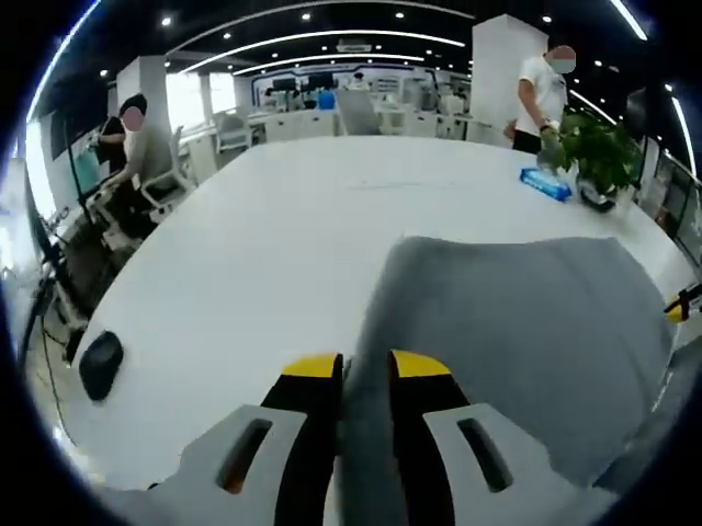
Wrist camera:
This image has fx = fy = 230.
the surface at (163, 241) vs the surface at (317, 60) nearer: the surface at (163, 241)
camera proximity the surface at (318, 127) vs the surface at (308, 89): the surface at (318, 127)
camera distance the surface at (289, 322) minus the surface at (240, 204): -22.4cm
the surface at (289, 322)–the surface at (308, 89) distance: 623.4cm
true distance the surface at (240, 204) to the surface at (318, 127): 230.8cm
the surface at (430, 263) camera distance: 27.3cm
